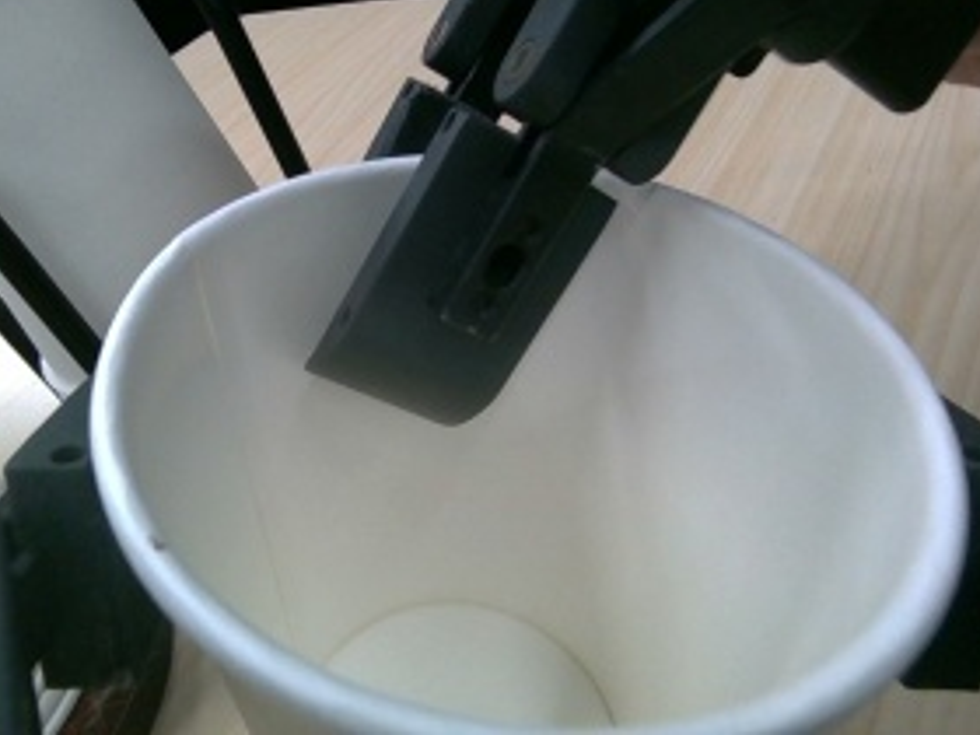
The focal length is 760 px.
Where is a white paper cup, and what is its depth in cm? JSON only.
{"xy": [638, 474], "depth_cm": 10.2}
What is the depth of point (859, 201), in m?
0.230
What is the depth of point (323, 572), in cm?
11.9
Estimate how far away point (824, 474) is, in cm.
7.5
